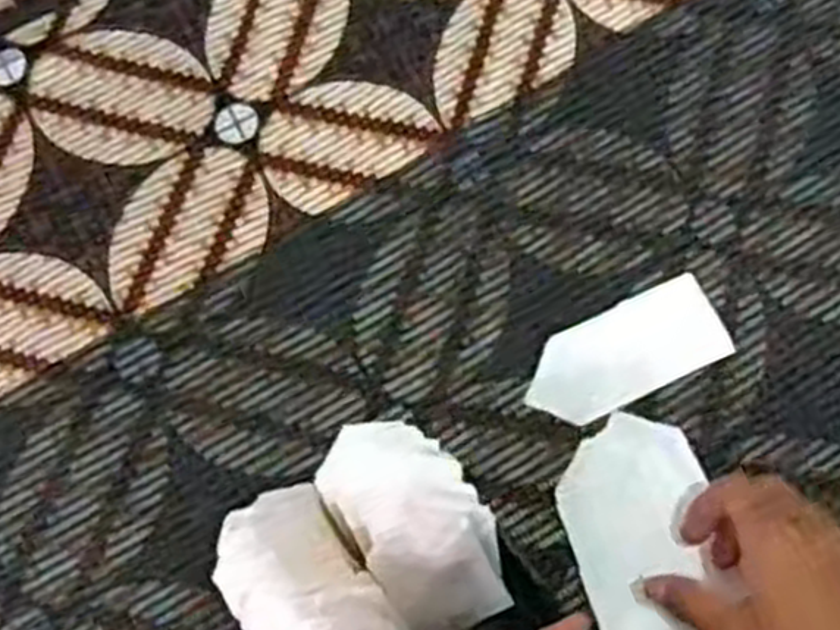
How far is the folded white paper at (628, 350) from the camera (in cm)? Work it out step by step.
Endpoints: (525, 405), (716, 309)
True size ≈ 11.5 cm
Size in pixels = √((716 − 525)² + (405 − 309)²) = 214 px
Focal length ≈ 1140 px
Distance from the camera = focal length × true size / size in pixels = 1140 × 11.5 / 214 = 61.3 cm
